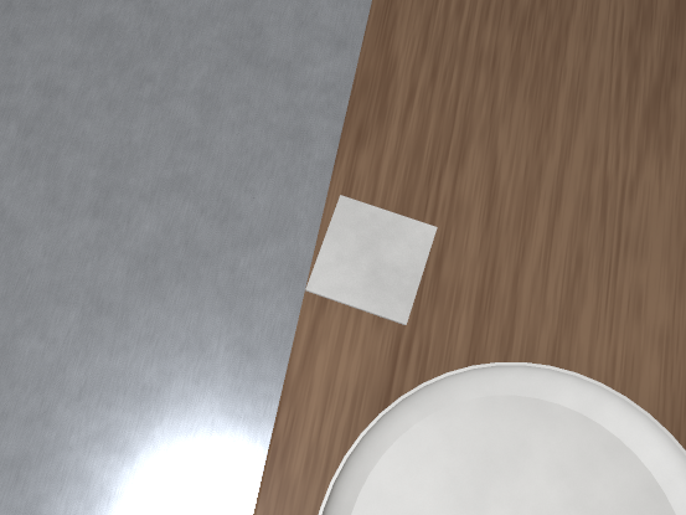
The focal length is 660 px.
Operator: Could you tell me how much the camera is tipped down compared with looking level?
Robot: 77°
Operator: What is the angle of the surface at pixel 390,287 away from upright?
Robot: 90°
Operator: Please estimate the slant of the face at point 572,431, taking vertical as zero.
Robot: 90°
